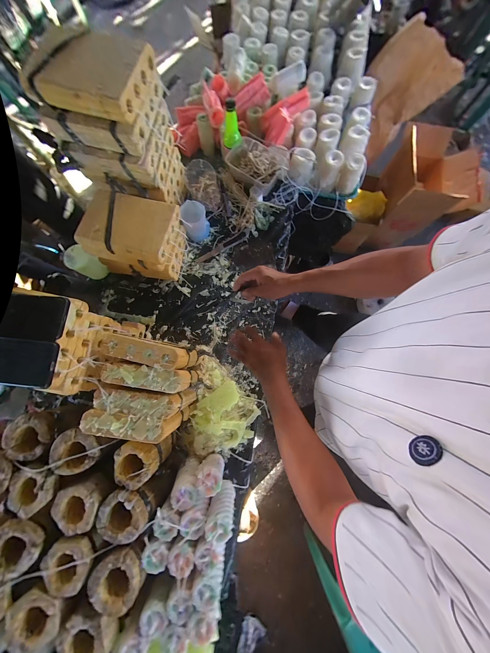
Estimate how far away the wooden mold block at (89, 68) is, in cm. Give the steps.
Opposite edges: (24, 63), (152, 94)
True span ≈ 26.5 cm
Span in pixels = √((152 − 24)² + (94 − 63)²) = 132 px
Focal length ≈ 210 px
Distance = focal length × true span / span in pixels = 210 × 26.5 / 132 = 42.2 cm
